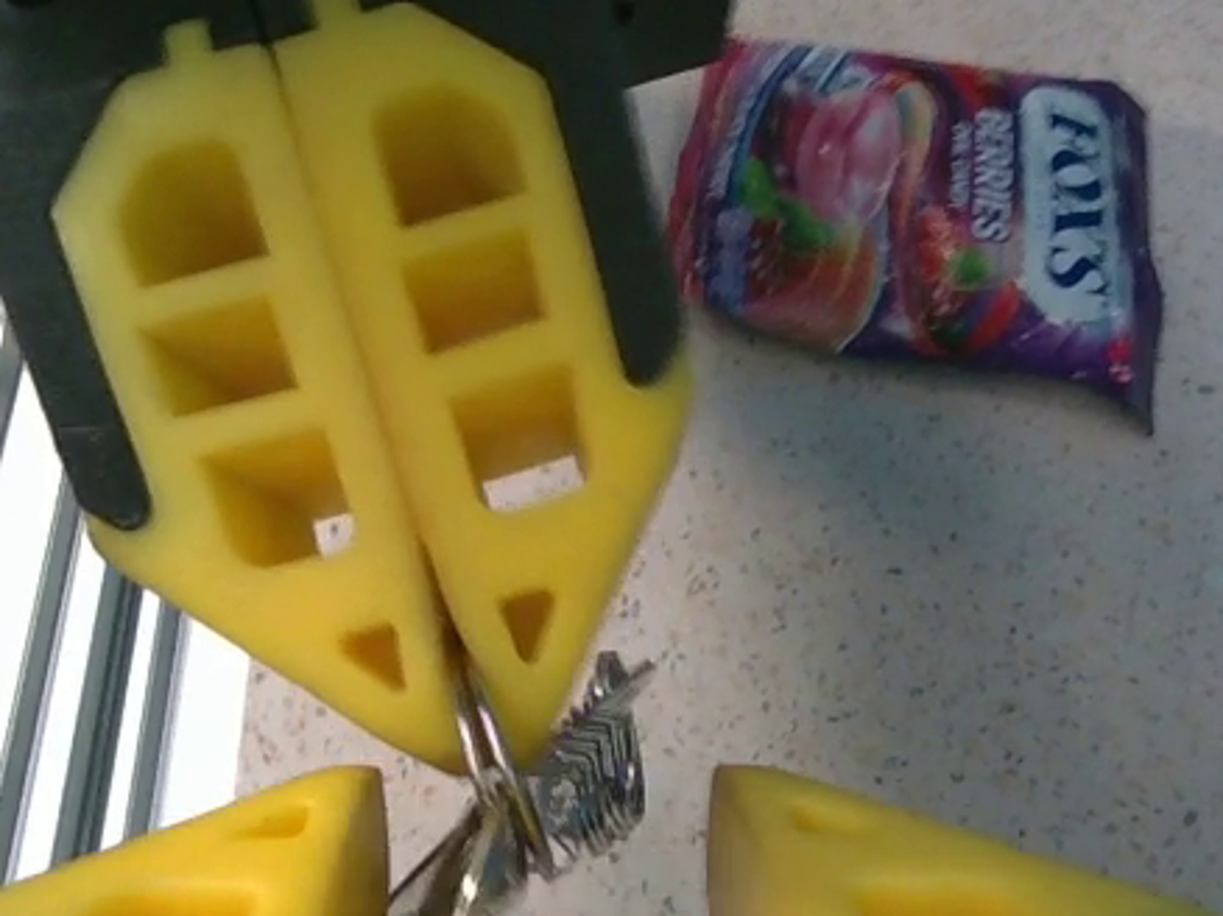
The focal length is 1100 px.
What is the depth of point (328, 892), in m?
0.074
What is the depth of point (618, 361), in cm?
8.7
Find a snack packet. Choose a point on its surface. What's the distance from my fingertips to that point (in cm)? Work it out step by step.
Where the fingertips would meet: at (548, 822), depth ≈ 9.3 cm
Snack packet: at (872, 208), depth ≈ 35.0 cm
Ahead = object depth − fingertip depth = 35.0 − 9.3 = 25.7 cm
Right of the fingertips ≈ 10.8 cm
Down from the fingertips ≈ -10.1 cm
Distance = √(ahead² + right² + down²) = √(25.7² + 10.8² + (-10.1)²) = 29.7 cm
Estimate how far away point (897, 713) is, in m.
0.300
